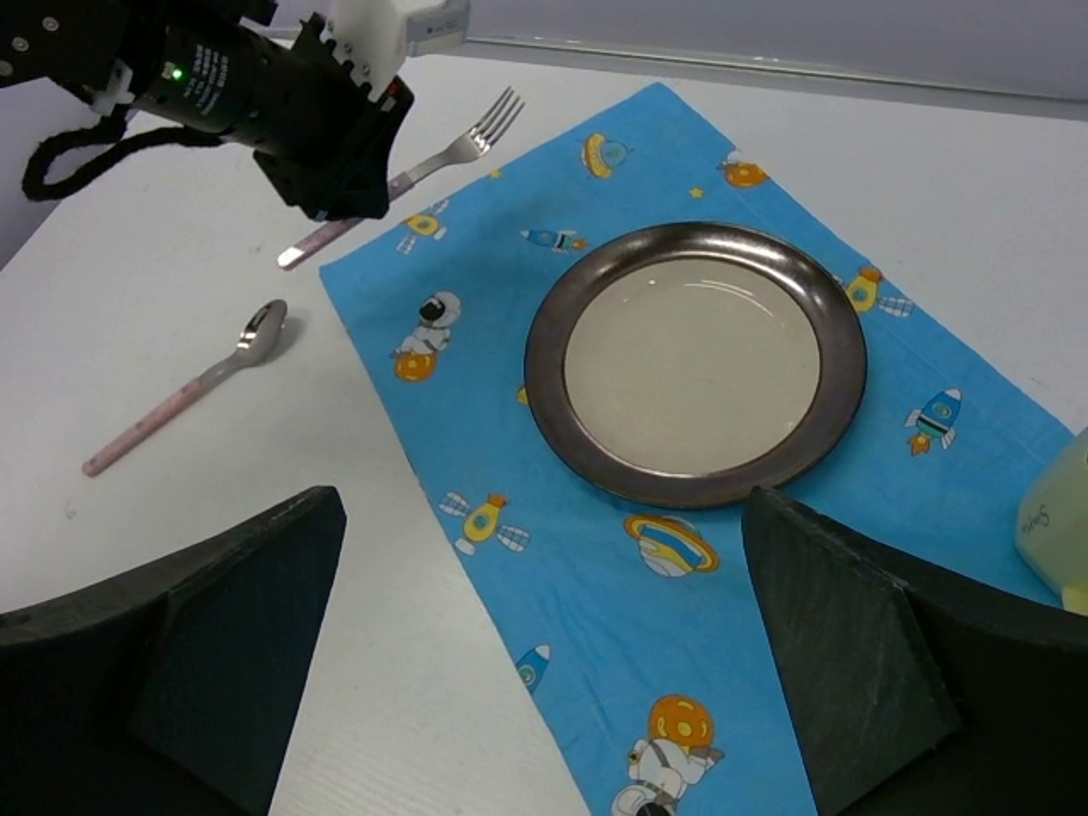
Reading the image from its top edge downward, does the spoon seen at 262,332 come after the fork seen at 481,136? Yes.
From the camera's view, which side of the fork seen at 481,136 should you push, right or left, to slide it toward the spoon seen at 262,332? Right.
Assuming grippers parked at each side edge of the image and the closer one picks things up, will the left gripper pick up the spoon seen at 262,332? Yes.
